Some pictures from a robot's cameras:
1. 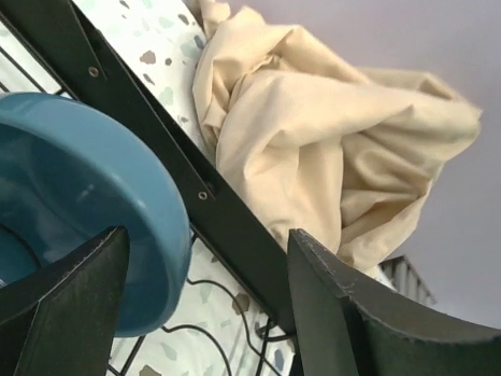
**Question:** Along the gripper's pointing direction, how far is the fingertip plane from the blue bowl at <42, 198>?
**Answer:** 4.2 centimeters

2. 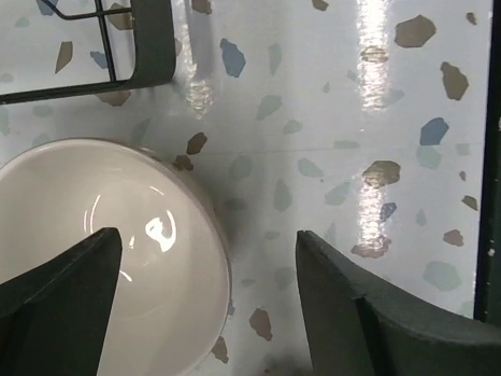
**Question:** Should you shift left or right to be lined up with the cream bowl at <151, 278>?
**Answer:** Left

